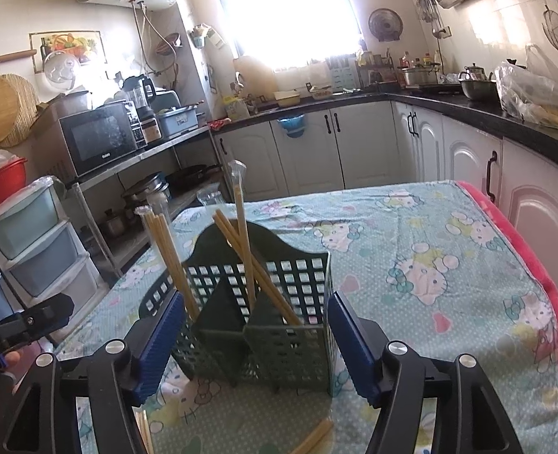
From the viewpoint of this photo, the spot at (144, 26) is 1.35 m away.
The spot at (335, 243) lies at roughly 0.45 m from the camera.
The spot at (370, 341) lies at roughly 0.08 m from the camera.
